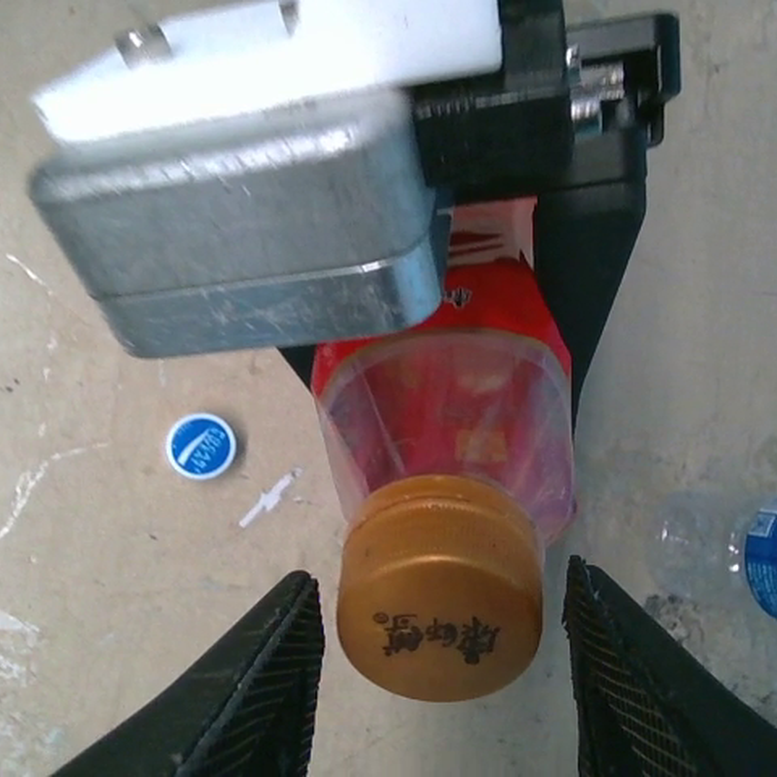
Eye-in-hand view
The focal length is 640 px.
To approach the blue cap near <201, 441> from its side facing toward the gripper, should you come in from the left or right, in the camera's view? right
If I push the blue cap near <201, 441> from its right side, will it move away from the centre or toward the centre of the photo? away from the centre
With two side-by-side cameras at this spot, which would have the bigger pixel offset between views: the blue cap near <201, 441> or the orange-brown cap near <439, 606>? the orange-brown cap
